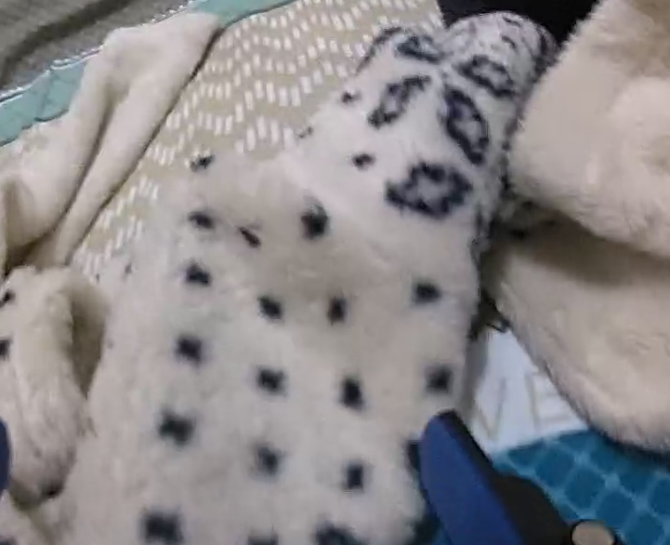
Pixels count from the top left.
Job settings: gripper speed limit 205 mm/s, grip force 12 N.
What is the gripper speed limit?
205 mm/s.
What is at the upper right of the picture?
It is a plain cream, fluffy piece of fabric or plush material.
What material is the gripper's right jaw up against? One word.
Fur.
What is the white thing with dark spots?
It is a fluffy, fur-like piece of fabric, possibly a garment or plush item.
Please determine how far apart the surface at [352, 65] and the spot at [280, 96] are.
4.4 centimetres.
